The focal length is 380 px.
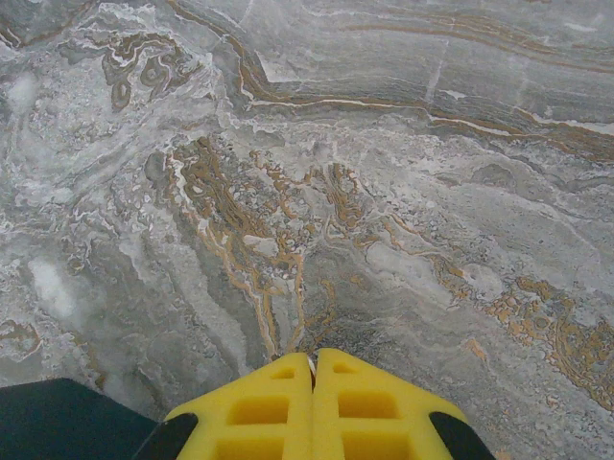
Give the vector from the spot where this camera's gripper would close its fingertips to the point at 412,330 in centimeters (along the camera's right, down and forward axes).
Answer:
(4.0, 0.5, 5.6)

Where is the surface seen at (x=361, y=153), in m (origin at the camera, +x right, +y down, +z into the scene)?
(0.024, -0.035, 0.172)

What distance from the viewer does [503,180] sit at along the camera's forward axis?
0.163 metres

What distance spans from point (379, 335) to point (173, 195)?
0.112m

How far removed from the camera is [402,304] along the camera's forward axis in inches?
6.01

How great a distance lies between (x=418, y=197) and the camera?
0.538 feet

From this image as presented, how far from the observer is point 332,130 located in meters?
0.176

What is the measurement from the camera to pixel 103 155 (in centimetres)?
18.3

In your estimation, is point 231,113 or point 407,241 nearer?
point 407,241

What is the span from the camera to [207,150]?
0.179 meters

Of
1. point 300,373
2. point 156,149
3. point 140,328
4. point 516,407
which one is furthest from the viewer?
point 156,149

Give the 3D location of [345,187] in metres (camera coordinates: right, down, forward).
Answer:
(0.017, -0.019, 0.168)

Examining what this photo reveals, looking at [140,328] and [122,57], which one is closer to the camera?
[140,328]

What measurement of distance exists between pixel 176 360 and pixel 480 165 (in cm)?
15.6

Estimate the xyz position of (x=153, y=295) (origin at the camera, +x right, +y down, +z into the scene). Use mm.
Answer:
(-67, 28, 163)

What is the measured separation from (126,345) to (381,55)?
7.06 inches

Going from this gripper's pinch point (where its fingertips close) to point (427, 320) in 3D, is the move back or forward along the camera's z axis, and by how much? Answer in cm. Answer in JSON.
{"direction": "forward", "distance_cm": 5.7}

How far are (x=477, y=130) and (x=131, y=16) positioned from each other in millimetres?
193

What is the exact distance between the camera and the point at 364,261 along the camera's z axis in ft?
0.521

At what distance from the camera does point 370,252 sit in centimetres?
16.0

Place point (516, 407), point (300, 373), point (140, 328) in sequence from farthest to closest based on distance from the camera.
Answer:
1. point (140, 328)
2. point (516, 407)
3. point (300, 373)

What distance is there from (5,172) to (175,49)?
0.347 ft

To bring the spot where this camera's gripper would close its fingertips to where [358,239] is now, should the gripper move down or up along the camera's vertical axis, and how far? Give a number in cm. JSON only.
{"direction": "up", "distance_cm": 3.2}

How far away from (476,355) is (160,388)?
12.7 cm

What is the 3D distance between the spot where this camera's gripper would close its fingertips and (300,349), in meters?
0.060

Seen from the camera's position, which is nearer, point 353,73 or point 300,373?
point 300,373

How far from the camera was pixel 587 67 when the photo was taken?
0.571 ft
